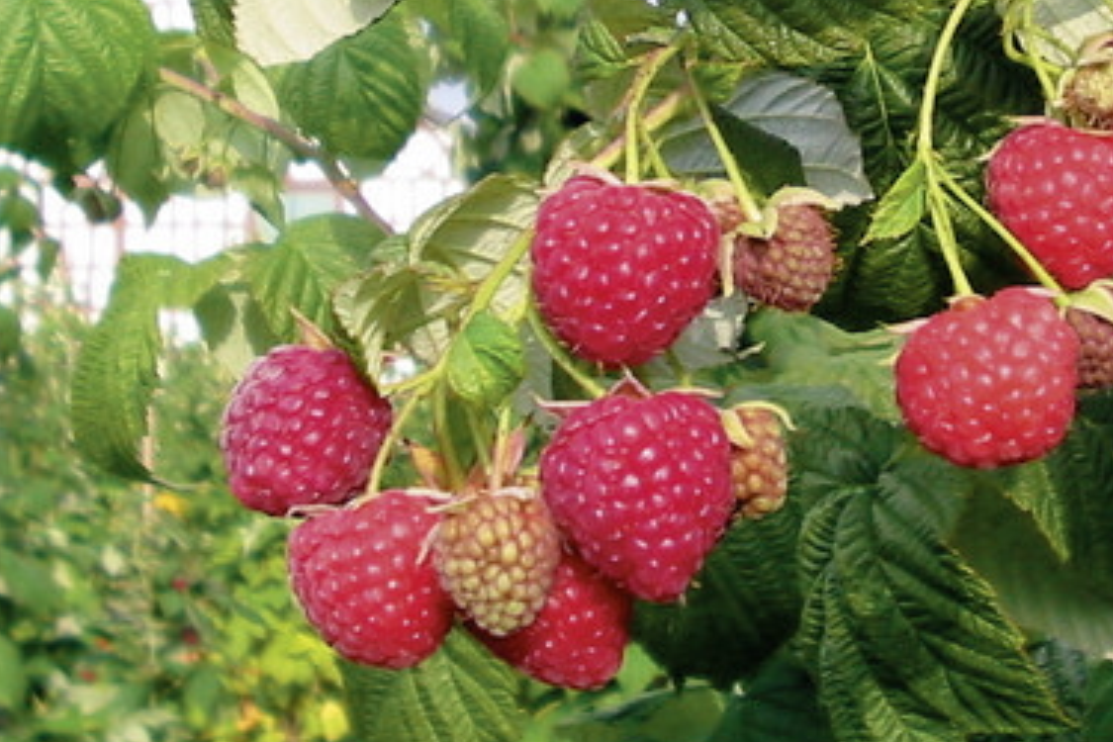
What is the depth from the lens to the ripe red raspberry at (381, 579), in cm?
27.8
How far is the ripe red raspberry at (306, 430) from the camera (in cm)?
28.6
